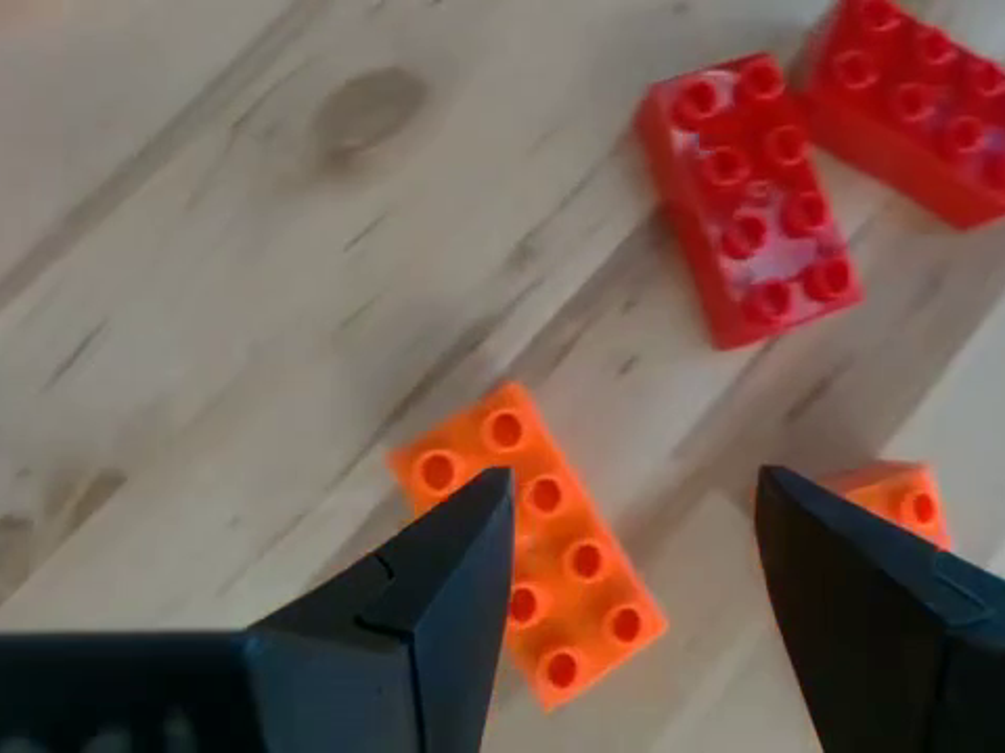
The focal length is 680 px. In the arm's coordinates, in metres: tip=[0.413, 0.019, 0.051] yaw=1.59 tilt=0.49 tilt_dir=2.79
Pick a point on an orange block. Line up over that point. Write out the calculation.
Orange block: pixel (587, 618)
Spot straight below the gripper: (578, 477)
Error right in the image ≈ -0.002 m
Error up in the image ≈ -0.028 m
Image right, in the arm's axes = (cos(yaw), sin(yaw)) = (cos(1.59), sin(1.59)) = (-0.019, 1.000)
Image up, in the arm's axes = (-sin(yaw), cos(yaw)) = (-1.000, -0.019)
Move = error right · image right + error up · image up = -0.002 · (-0.019, 1.000) + (-0.028) · (-1.000, -0.019) = (0.028, -0.001) m
Target = tip + move = (0.413, 0.019) + (0.028, -0.001) = (0.441, 0.018) m
Length of the move = √(0.028² + (-0.001)²) = 0.028 m
Lined up before the move (within 0.02 m)? 0.028 ≥ 0.02, so no
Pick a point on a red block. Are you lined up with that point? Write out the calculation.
Red block: pixel (721, 132)
Spot straight below the gripper: (578, 477)
Error right in the image ≈ 0.030 m
Error up in the image ≈ 0.078 m
Image right, in the arm's axes = (cos(yaw), sin(yaw)) = (cos(1.59), sin(1.59)) = (-0.019, 1.000)
Image up, in the arm's axes = (-sin(yaw), cos(yaw)) = (-1.000, -0.019)
Move = error right · image right + error up · image up = 0.030 · (-0.019, 1.000) + 0.078 · (-1.000, -0.019) = (-0.079, 0.029) m
Target = tip + move = (0.413, 0.019) + (-0.079, 0.029) = (0.334, 0.048) m
Length of the move = √((-0.079)² + 0.029²) = 0.084 m
Lined up (within 0.02 m)? 0.084 ≥ 0.02, so no
